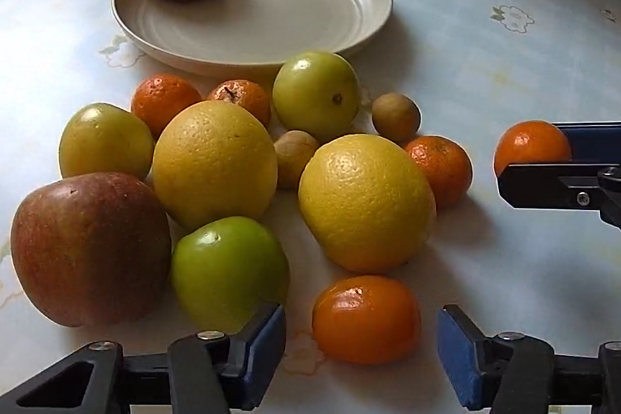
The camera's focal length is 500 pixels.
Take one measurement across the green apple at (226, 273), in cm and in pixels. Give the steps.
True size ~ 4.4 cm
Opposite edges: (180, 304), (278, 240)
Size in pixels = sqrt((278 - 180)**2 + (304 - 240)**2) = 117 px
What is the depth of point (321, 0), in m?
0.35
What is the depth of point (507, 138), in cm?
20.8
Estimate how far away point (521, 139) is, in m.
0.20
